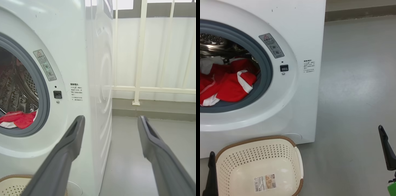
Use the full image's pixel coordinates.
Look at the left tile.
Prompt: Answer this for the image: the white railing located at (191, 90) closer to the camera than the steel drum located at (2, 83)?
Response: No.

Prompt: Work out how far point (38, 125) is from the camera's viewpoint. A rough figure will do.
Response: 42 cm or so.

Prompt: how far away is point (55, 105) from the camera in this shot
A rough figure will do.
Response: It's roughly 38 cm from the lens.

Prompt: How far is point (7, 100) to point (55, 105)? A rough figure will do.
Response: Somewhere around 42 cm.

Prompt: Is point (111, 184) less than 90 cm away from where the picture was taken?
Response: Yes.

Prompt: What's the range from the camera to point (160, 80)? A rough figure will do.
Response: 106 cm.

